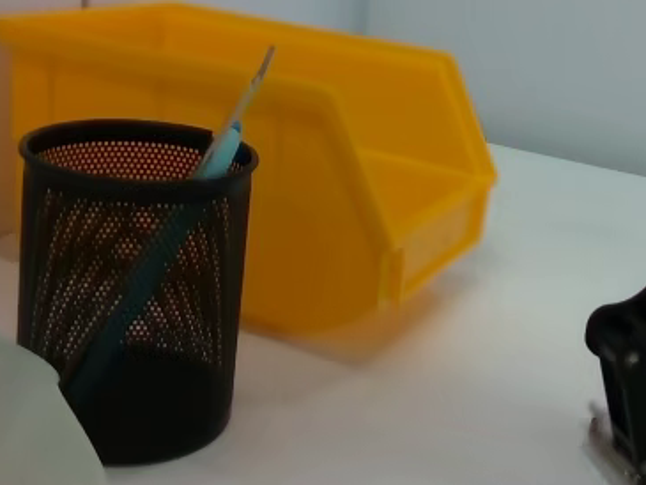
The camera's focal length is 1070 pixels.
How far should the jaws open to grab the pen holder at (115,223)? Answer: 7.5 centimetres
